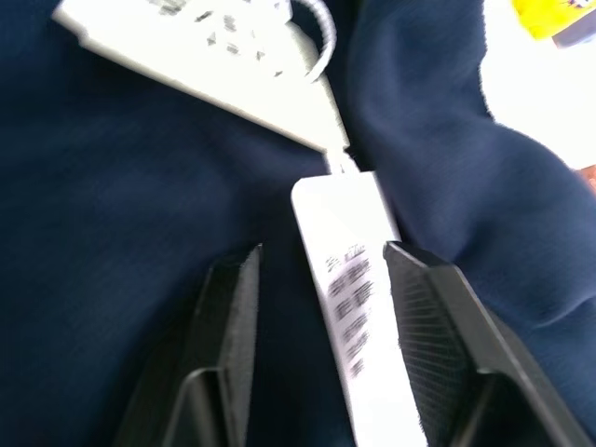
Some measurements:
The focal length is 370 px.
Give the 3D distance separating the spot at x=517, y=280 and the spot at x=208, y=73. ~0.111 m
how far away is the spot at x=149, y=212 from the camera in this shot 0.083 m.
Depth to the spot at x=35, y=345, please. Roughly 0.066 m from the viewpoint.
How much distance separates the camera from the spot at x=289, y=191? About 0.108 m from the camera.
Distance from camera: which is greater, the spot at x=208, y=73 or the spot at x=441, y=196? The spot at x=441, y=196 is deeper.
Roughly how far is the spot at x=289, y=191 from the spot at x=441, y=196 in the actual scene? About 0.053 m apart.
